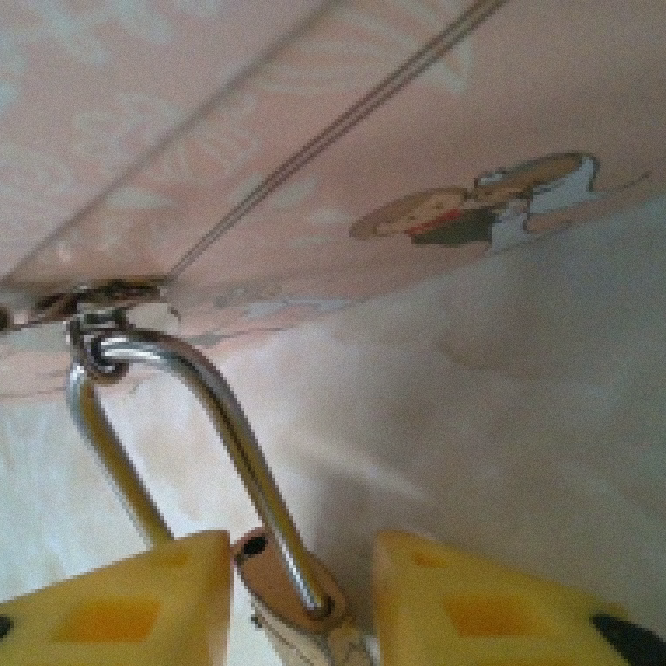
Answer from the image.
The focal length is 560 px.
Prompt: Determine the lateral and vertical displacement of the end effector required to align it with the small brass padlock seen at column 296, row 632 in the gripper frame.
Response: Left by 0.001 meters; down by 0.013 meters.

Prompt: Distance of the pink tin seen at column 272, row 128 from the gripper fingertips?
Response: 0.072 meters.

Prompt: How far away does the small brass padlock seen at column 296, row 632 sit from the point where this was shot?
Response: 0.095 meters.

